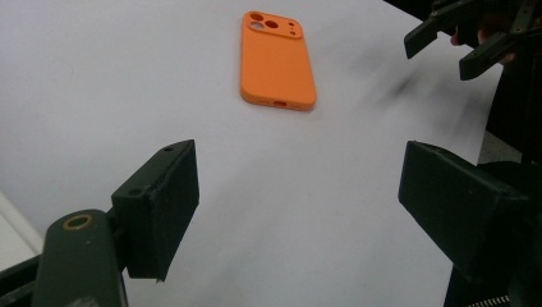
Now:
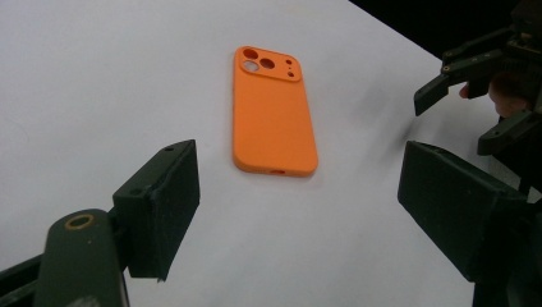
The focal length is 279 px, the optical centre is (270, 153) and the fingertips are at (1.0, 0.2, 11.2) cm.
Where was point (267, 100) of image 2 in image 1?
[271, 51]
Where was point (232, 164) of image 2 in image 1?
[239, 97]
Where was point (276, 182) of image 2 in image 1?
[279, 112]
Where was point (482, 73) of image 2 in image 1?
[468, 16]
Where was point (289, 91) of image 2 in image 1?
[291, 45]
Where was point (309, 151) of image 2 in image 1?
[309, 87]
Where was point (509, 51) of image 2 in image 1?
out of view
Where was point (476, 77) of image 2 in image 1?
[462, 20]
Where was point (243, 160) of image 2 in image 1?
[249, 92]
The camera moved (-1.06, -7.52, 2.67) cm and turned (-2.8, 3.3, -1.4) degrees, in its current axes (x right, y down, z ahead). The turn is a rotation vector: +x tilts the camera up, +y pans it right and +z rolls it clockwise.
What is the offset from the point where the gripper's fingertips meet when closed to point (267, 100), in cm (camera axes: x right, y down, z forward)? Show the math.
Match in image 1: (271, 51)
Lens distortion: small
Without the rotation = (271, 51) rotated by (2.8, -3.3, 1.4) degrees = (257, 35)
Disparity in y = 35 − 100 = -65 px
Pixels from centre = 35 − 153 = -118 px
Depth = (focal length × move down − pixels from centre × move ahead) ÷ disparity = (279 × (-7.52) − (-118) × 2.67) ÷ (-65) = (-2098.08 − (-315.06)) ÷ (-65) = -1783.02 ÷ (-65) = 27.4 cm
Right of the camera = (x − centre x) × depth ÷ focal length = (267 − 270) × 27.4 ÷ 279 = -0.3 cm
Down from the camera = (y − centre y) × depth ÷ focal length = (100 − 153) × 27.4 ÷ 279 = -5.2 cm
Offset = (right, down, depth) − fingertips = (-0.3, -5.2, 27.4) − (1.0, 0.2, 11.2) = (-1.3, -5.4, 16.2) cm
If I closed now, would that point be between the fingertips? no
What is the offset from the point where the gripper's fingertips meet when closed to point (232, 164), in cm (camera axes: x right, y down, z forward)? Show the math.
Match in image 1: (239, 97)
Lens distortion: small
Without the rotation = (239, 97) rotated by (2.8, -3.3, 1.4) degrees = (224, 81)
Disparity in y = 81 − 164 = -83 px
Pixels from centre = 81 − 153 = -72 px
Depth = (focal length × move down − pixels from centre × move ahead) ÷ disparity = (279 × (-7.52) − (-72) × 2.67) ÷ (-83) = (-2098.08 − (-192.24)) ÷ (-83) = -1905.84 ÷ (-83) = 23.0 cm
Right of the camera = (x − centre x) × depth ÷ focal length = (232 − 270) × 23.0 ÷ 279 = -3.1 cm
Down from the camera = (y − centre y) × depth ÷ focal length = (164 − 153) × 23.0 ÷ 279 = 0.9 cm
Offset = (right, down, depth) − fingertips = (-3.1, 0.9, 23.0) − (1.0, 0.2, 11.2) = (-4.1, 0.7, 11.8) cm
If I closed now, would that point be between the fingertips? no
